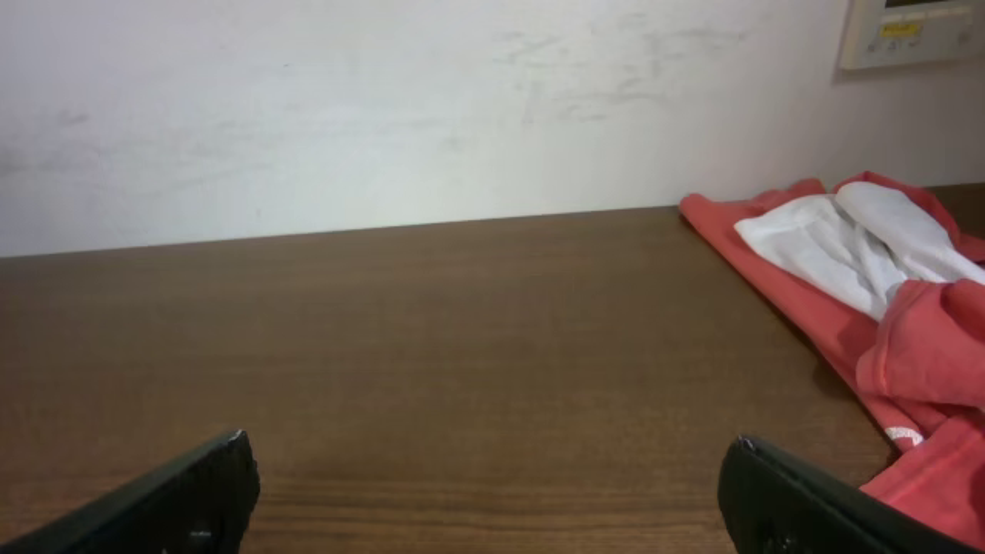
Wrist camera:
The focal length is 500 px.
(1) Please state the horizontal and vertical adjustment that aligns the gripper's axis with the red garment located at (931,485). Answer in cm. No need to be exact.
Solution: Right by 23 centimeters and down by 14 centimeters
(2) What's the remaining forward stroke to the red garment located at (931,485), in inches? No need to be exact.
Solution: 5 inches
